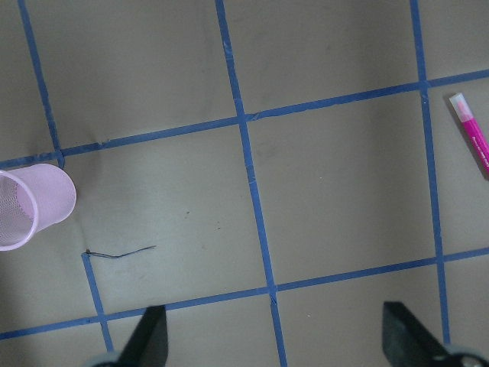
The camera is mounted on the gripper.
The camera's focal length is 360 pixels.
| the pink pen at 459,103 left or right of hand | Right. |
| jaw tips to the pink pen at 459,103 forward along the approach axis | 12.2 in. |
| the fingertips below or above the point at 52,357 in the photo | Above. |
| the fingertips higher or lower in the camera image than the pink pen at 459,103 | Lower. |
